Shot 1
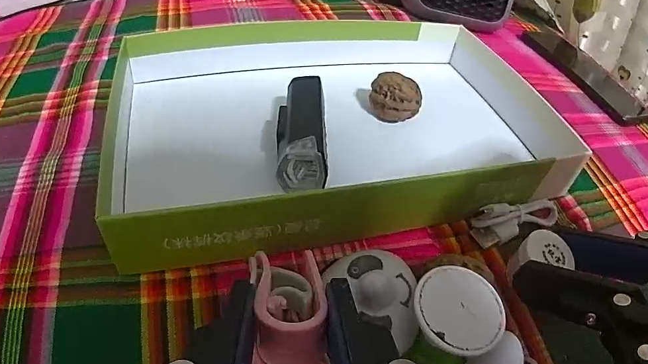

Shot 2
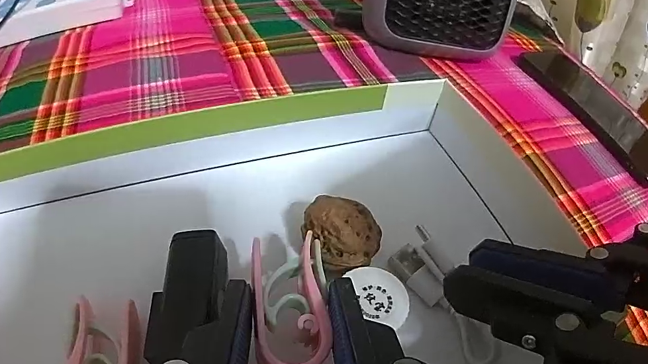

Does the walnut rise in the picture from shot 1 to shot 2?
No.
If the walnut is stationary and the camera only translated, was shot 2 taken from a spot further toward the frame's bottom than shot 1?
No.
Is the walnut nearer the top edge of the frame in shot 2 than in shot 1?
No.
